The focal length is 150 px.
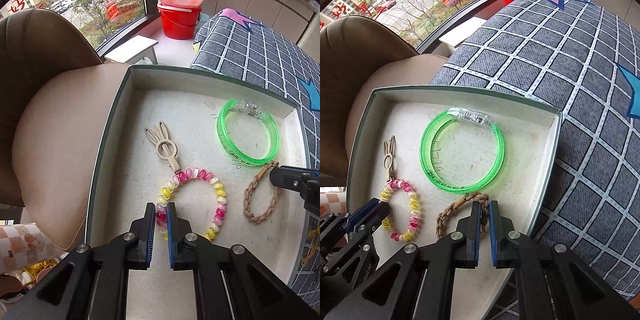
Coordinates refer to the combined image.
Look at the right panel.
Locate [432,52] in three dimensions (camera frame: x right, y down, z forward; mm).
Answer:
(-295, -663, 725)

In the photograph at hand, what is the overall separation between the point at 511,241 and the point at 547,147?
83 mm

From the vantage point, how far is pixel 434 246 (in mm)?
63

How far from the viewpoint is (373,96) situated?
145 mm

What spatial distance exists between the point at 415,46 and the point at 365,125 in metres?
0.93

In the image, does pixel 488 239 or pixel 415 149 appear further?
pixel 415 149

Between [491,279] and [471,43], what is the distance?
0.28m

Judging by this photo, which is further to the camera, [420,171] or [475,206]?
[420,171]

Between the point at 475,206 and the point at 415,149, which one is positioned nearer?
the point at 475,206

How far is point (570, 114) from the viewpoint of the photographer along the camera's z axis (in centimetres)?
12.2

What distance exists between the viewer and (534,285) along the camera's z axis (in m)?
0.04

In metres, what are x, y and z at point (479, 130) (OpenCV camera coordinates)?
(0.000, -0.026, 0.137)

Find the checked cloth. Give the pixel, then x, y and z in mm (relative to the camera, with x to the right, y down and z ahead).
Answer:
[598,152], at (113, -9, 112)

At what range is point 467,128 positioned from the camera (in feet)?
0.46

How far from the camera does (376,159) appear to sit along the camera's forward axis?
0.17m

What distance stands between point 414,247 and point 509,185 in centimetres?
9.0

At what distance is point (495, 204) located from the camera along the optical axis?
111mm

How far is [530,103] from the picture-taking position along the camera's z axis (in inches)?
3.98
